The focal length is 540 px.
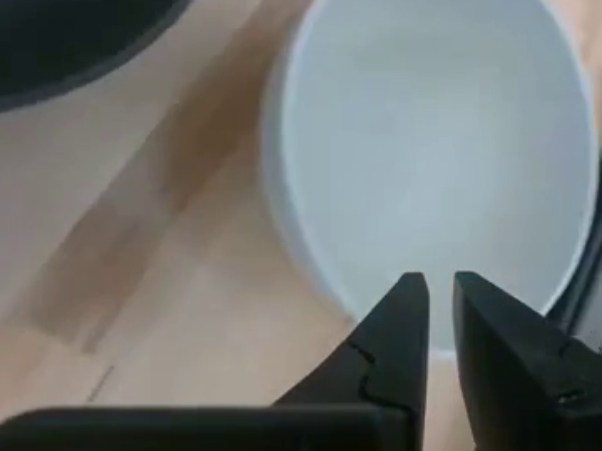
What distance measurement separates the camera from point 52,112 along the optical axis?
0.639 feet

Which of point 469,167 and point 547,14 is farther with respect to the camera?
point 469,167

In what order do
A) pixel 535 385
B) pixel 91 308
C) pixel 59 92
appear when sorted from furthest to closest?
pixel 91 308
pixel 59 92
pixel 535 385

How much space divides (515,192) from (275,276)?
11.5 centimetres

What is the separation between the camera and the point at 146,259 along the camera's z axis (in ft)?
0.689

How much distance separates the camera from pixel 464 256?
0.235m

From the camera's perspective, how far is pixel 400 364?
67 millimetres

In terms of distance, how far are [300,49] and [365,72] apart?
0.095 m

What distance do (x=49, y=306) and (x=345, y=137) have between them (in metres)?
0.132

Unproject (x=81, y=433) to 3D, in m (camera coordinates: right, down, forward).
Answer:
(-0.014, 0.013, 0.038)

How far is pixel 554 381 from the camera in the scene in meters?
0.061

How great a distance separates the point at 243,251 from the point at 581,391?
177 millimetres

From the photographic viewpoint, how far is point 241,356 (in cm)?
22.8

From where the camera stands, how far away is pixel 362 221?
246mm

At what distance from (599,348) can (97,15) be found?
1997 millimetres

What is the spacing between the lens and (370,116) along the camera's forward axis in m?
0.251

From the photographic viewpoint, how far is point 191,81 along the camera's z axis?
215mm

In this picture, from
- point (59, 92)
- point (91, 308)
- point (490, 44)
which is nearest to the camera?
point (59, 92)

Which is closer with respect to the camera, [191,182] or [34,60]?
[34,60]

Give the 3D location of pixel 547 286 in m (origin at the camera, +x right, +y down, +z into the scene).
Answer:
(0.101, 0.025, 0.210)

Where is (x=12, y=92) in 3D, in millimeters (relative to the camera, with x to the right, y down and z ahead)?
(-59, -28, 122)

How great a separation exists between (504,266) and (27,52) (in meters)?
0.184

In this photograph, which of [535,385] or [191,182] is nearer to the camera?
[535,385]
